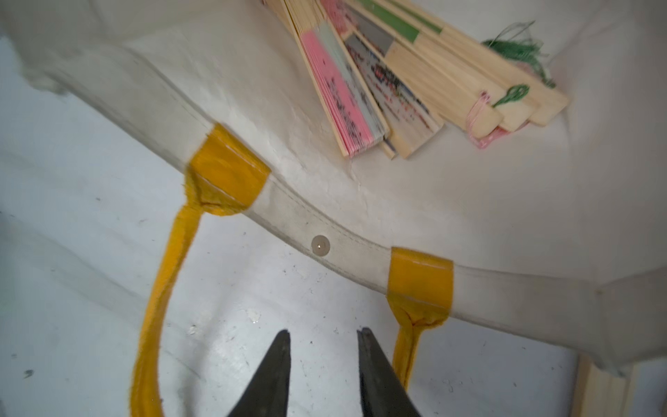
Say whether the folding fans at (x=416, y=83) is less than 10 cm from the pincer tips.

nope

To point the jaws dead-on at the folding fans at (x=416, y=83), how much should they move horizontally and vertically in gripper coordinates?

7.0 cm to the right and 8.8 cm up

